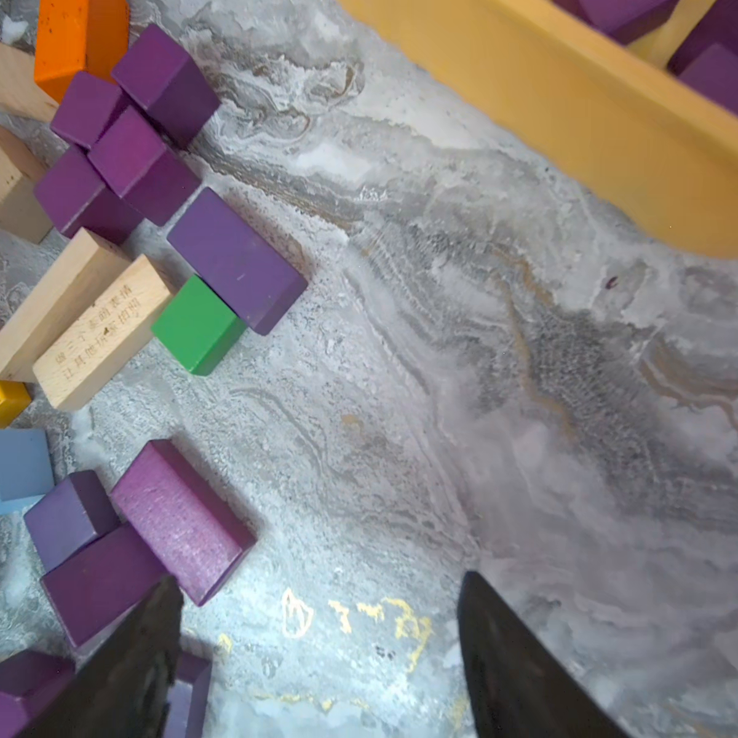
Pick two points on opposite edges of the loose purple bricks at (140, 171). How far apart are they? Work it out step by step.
Real span ≈ 3.0 cm
Opposite edges: (116, 196), (167, 145)
Span in the image = √((167 - 116)² + (196 - 145)²) = 72 px
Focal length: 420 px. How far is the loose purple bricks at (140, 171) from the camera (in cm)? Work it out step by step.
Distance from the camera = focal length · real span / span in the image = 420 · 3.0 / 72 = 17.5 cm
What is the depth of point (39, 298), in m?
0.187
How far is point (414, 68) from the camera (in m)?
0.181
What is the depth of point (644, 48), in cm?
15.5
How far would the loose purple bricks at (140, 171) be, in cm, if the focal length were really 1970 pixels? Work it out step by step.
Distance from the camera = focal length · real span / span in the image = 1970 · 3.0 / 72 = 82.1 cm
